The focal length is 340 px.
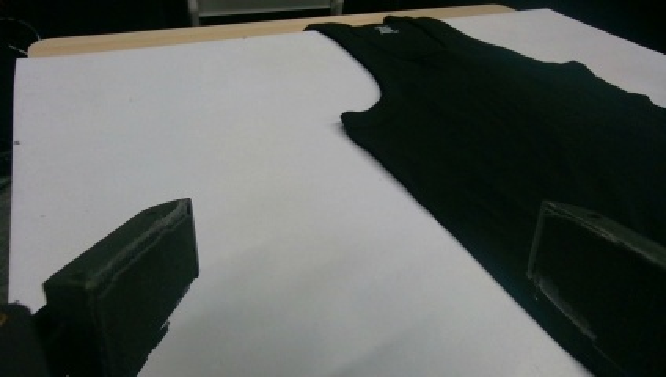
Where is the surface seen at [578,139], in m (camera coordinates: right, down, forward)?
(0.227, -0.046, 0.312)

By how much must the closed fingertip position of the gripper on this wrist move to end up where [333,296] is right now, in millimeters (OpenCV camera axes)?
(-9, 47, 60)

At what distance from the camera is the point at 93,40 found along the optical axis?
0.379 metres

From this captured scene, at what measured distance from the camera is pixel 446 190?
0.238 metres

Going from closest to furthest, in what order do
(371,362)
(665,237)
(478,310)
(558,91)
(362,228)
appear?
(371,362) → (478,310) → (362,228) → (665,237) → (558,91)

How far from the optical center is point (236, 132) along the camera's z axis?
257 millimetres

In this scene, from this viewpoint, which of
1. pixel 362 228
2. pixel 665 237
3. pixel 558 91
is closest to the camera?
pixel 362 228

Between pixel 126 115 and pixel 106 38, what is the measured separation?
0.662ft

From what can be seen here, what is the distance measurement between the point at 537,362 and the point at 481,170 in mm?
138

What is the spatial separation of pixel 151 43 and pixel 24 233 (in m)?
0.290

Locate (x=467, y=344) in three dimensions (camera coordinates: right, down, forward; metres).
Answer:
(0.065, 0.076, 0.164)

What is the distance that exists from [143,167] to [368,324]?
0.560 feet

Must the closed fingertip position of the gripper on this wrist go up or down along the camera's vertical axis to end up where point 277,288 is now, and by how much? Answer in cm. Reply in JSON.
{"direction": "down", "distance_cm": 4.3}

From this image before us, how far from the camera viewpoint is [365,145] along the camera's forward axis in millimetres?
262

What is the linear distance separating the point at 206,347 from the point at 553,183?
262 mm

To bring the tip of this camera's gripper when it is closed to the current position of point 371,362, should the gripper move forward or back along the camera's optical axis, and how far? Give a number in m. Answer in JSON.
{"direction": "forward", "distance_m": 0.040}

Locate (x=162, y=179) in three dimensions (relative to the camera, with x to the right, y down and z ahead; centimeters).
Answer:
(-10.8, -0.6, 21.5)

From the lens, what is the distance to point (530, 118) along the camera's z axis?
12.91 inches

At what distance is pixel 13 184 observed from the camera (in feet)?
0.648

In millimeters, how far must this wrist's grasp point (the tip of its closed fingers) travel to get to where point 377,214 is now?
105

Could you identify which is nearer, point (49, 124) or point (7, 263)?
point (7, 263)

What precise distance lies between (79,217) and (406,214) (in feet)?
0.625

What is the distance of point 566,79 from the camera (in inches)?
15.90

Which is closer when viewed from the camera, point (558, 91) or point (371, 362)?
point (371, 362)

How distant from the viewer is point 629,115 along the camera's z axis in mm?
355

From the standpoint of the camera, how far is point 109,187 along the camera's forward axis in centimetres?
20.5

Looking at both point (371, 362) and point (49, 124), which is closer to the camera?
point (371, 362)
